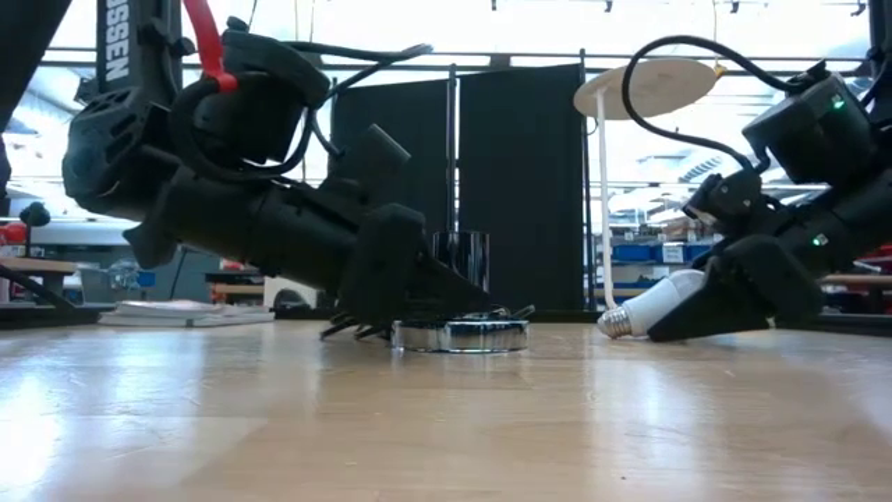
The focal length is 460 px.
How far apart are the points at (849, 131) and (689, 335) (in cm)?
17.9
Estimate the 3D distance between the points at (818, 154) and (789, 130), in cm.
2.6
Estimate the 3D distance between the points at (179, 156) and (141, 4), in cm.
10.3
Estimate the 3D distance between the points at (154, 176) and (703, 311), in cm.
38.9
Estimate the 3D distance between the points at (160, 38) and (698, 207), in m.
0.418
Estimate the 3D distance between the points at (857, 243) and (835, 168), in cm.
5.7
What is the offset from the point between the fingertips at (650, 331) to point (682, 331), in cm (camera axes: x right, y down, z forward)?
0.3, -0.9, -4.9
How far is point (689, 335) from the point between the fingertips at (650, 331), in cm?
5.2
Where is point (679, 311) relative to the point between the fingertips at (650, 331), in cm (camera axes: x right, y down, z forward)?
0.0, -2.3, -4.9
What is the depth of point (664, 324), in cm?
35.2
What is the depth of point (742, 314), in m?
0.324
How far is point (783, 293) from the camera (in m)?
0.283
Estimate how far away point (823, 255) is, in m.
0.331
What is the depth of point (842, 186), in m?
0.340
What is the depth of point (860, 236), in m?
0.324
